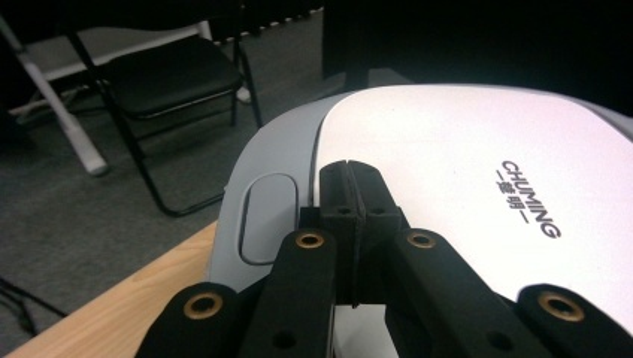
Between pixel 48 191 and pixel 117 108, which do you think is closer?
pixel 117 108

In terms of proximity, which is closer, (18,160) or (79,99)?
(18,160)

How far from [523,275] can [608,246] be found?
0.139ft

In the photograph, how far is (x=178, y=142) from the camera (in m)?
1.39

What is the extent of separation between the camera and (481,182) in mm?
126

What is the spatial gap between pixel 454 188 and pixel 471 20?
3.827 feet

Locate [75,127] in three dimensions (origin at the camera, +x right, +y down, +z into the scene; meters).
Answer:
(-1.041, -0.222, 1.392)

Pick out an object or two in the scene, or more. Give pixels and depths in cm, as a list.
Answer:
- chair (160, 76): 97.5 cm
- white lid (465, 157): 13.6 cm
- grey oval button (264, 217): 11.9 cm

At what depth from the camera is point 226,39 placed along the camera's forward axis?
80.05 inches

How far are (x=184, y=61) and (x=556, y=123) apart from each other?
3.577ft

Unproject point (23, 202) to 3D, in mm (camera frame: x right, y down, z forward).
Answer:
(-1077, 87, 1183)

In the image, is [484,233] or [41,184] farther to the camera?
[41,184]

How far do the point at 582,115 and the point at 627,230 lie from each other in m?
0.07

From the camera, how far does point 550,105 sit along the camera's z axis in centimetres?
16.1

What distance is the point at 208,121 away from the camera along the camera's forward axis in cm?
149.2

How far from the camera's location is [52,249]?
104.8 cm

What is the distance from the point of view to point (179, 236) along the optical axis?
1.08 meters

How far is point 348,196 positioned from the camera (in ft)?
0.28
